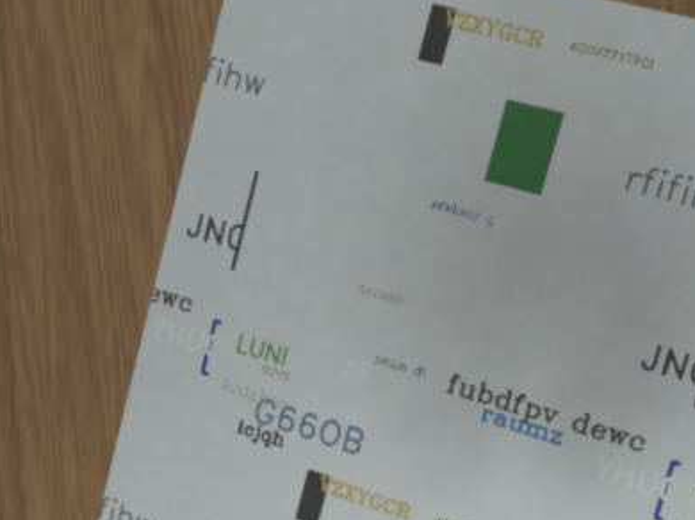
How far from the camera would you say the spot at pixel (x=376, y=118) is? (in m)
0.206 meters

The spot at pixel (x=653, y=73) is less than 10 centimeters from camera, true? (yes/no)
no

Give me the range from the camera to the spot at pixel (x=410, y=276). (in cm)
20.2 centimeters

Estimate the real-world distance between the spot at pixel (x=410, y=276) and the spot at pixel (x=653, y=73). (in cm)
7.8 centimeters

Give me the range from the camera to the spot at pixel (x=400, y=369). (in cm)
20.2 centimeters

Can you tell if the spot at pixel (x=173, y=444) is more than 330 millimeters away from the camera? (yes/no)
no

